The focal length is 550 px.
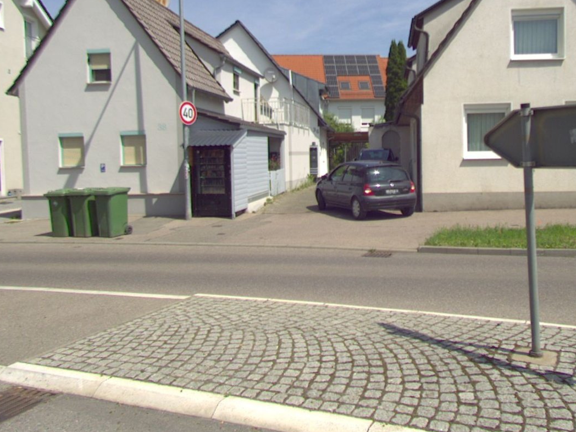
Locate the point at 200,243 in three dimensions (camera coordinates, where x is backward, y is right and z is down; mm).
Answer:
(-11352, -1757, 531)

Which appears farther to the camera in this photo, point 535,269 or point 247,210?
point 247,210

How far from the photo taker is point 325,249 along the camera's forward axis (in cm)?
994

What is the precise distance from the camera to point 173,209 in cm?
1576

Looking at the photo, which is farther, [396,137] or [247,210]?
[396,137]

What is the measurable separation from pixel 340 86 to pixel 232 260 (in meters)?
43.2

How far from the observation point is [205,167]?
15096mm

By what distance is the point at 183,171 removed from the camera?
15.7 meters

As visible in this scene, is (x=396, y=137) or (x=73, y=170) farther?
(x=396, y=137)

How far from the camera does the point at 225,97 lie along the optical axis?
18.6 metres

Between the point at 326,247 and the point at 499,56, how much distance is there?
25.5 feet

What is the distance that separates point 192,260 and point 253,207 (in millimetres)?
6603

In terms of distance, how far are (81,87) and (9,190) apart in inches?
365

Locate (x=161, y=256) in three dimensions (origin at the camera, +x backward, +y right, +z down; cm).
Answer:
(-1008, -224, 69)

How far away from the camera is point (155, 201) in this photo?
15.8m

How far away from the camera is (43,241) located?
1289 cm

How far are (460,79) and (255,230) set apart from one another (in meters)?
6.72

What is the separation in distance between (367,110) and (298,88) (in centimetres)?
2209

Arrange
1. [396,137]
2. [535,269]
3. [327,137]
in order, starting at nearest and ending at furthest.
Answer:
[535,269], [396,137], [327,137]

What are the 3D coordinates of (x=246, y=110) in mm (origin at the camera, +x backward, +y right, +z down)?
(-22003, -1655, -4141)

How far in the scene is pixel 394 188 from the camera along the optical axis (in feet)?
44.1

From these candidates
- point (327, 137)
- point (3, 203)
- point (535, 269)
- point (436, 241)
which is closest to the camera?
point (535, 269)

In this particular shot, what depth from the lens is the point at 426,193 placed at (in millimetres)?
14618
